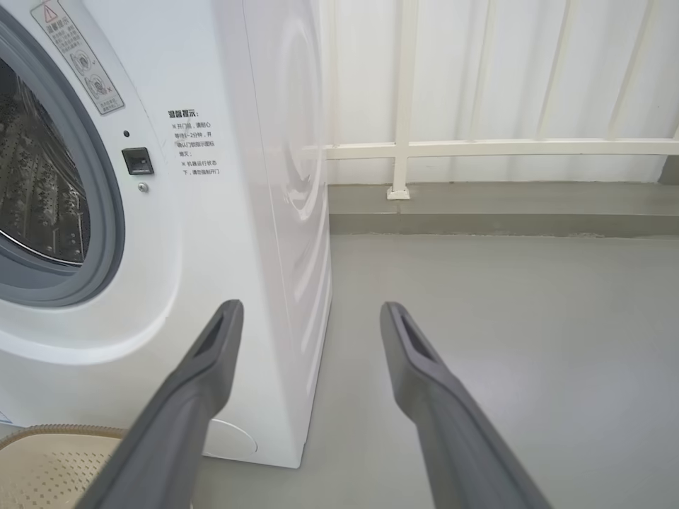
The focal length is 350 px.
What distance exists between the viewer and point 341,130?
1.01 m

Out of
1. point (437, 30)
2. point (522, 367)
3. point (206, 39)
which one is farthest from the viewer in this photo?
point (437, 30)

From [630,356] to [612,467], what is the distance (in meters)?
0.24

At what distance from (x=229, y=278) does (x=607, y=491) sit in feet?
1.78

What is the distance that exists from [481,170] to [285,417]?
3.291 feet

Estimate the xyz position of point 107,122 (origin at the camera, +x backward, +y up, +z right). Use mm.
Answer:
(-245, 102, -178)

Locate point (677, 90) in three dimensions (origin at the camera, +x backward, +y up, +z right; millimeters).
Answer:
(-931, 425, 876)

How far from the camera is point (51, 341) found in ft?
1.28

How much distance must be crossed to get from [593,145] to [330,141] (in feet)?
2.32

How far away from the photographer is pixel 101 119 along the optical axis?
0.802 ft

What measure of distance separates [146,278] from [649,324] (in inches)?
34.56

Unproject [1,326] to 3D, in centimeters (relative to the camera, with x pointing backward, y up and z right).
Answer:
(-38.5, -9.3, -42.9)

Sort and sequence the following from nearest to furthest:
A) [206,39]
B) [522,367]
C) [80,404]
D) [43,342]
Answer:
1. [206,39]
2. [43,342]
3. [80,404]
4. [522,367]

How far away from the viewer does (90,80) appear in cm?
22.8

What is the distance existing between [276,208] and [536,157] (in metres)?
1.05

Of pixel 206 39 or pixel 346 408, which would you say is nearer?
pixel 206 39

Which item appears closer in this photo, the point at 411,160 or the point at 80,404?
the point at 80,404

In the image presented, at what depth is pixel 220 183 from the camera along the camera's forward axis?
0.806ft

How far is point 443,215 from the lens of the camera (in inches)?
39.05

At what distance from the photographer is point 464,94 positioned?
966 millimetres

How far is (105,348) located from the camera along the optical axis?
37.8 cm

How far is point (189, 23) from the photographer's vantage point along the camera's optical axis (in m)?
0.19
